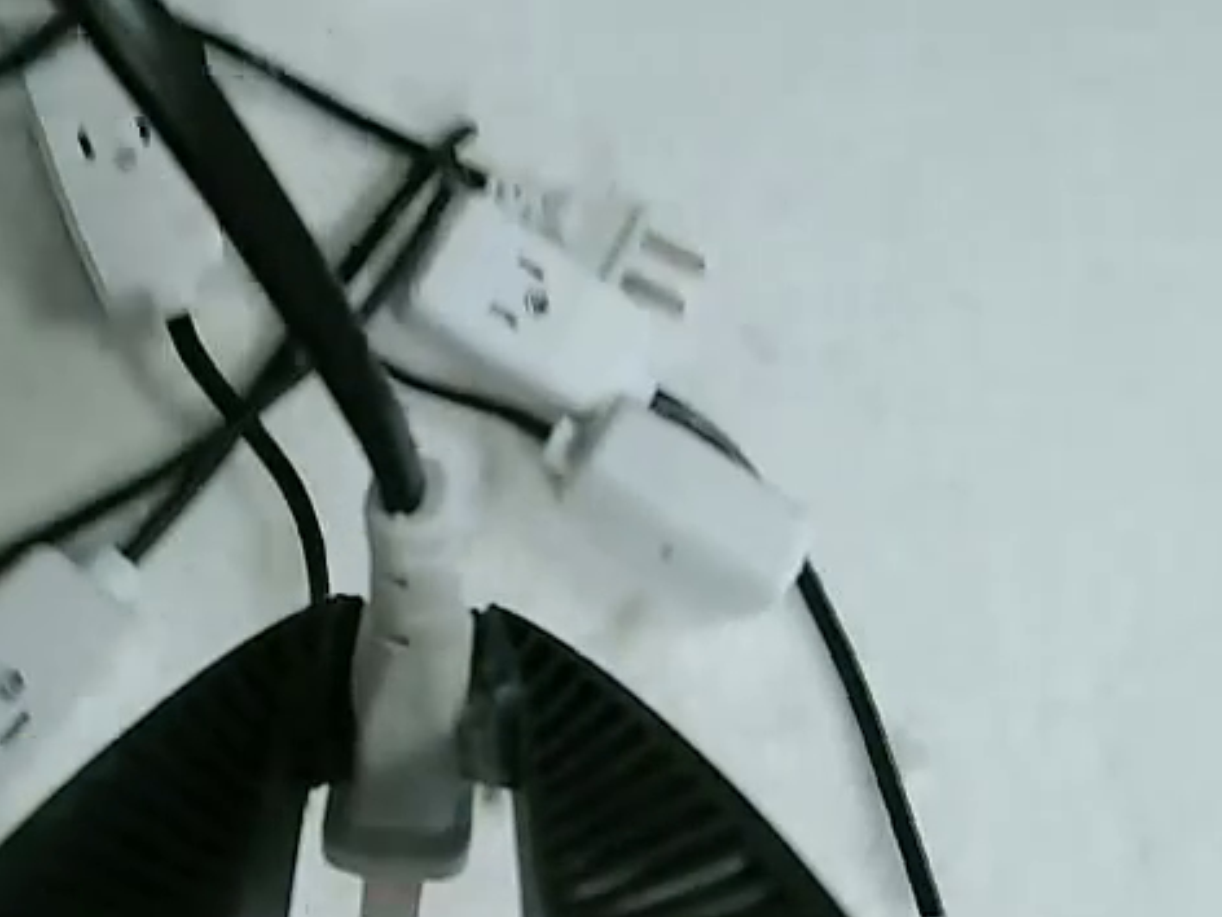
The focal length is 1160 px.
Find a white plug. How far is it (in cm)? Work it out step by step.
Location: (148, 242)
Opposite edges: (54, 54), (183, 312)
Apparent size = sqrt((183 - 54)**2 + (312 - 54)**2) = 288 px
True size ~ 6.0 cm
Depth = focal length * true size / apparent size = 1160 * 6.0 / 288 = 24.2 cm
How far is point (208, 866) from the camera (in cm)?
9.2
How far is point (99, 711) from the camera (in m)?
0.231
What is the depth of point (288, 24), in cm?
26.4
